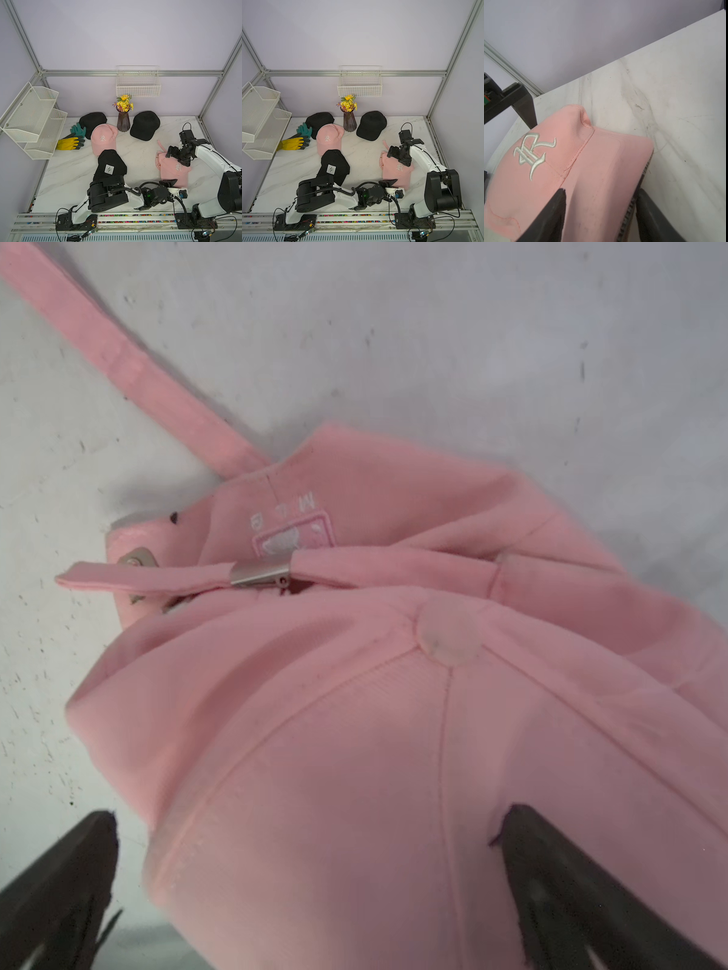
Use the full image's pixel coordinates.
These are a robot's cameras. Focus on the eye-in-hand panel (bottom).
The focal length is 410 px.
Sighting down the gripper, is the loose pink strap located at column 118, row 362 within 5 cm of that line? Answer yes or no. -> No
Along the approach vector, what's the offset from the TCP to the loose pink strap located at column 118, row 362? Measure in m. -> 0.113 m
